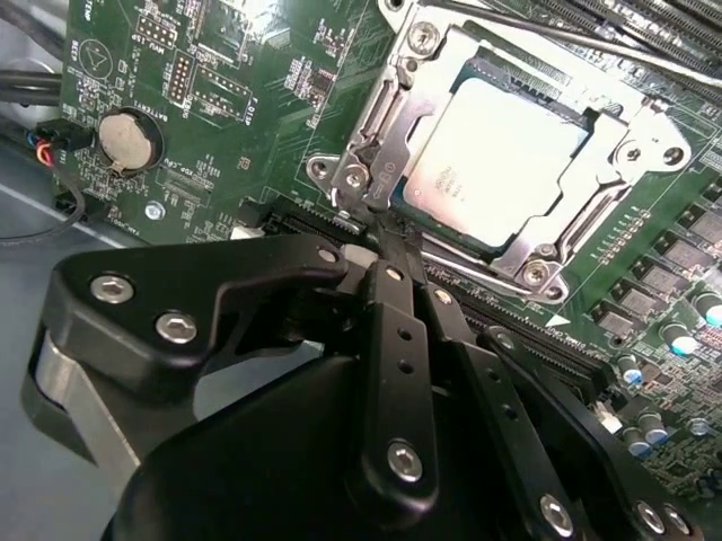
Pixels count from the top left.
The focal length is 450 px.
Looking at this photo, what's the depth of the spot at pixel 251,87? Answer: 14.6 cm
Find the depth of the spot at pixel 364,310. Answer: 10.1 cm
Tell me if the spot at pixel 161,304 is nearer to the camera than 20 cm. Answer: yes
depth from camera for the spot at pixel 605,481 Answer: 8.2 cm
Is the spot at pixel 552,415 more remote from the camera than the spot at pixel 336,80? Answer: no
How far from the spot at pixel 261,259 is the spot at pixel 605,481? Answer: 8.0 cm
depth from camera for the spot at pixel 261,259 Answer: 9.6 cm
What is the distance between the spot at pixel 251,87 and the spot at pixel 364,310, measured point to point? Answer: 9.0 cm
